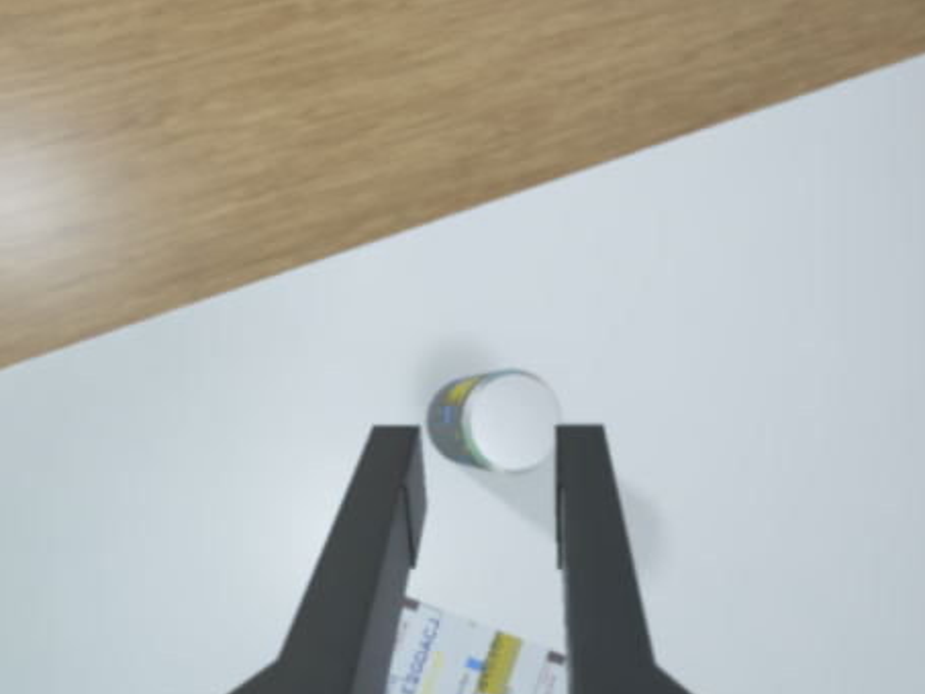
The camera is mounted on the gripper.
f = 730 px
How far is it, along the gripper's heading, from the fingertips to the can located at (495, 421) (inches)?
10.3in
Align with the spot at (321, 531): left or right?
left
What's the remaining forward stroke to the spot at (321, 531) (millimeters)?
287mm
